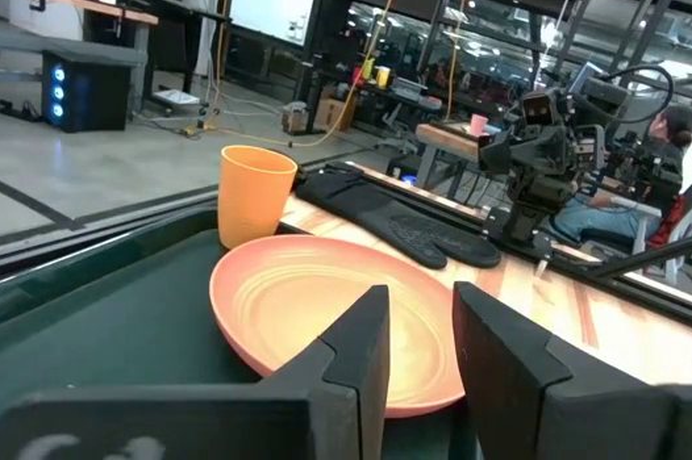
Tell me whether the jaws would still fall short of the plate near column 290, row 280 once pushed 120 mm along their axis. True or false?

true

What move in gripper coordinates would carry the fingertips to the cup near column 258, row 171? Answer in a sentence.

Go 135 mm to the left, 39 mm down and 330 mm forward.

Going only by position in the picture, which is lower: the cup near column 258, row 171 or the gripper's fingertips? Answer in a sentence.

The gripper's fingertips are lower in the picture.

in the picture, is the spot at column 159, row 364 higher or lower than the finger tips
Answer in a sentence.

The spot at column 159, row 364 is lower in the picture.

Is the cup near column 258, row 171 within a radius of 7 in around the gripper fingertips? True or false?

false

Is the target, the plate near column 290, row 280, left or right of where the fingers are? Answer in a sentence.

Relative to the gripper, the plate near column 290, row 280 is on the left.

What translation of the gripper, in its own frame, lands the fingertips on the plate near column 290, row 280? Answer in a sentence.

Move 102 mm to the left, 141 mm down and 286 mm forward.

